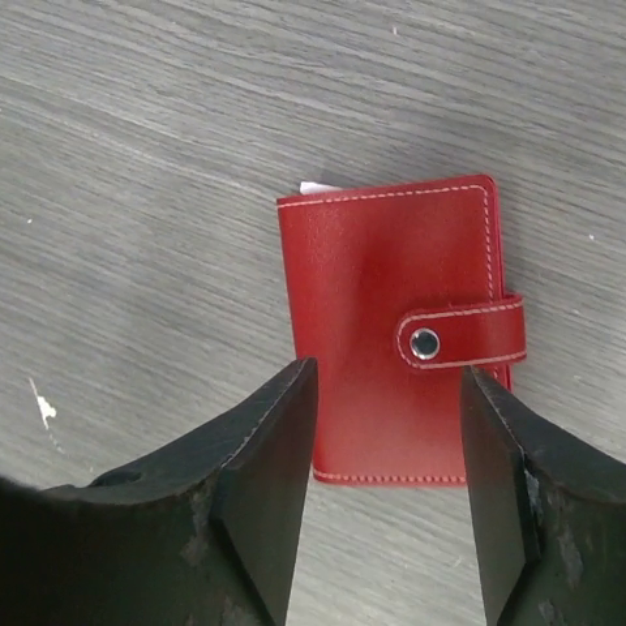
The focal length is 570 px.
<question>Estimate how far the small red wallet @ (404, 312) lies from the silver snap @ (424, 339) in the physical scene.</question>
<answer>That's roughly 0.011 meters.</answer>
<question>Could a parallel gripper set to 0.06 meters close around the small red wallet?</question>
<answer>no</answer>
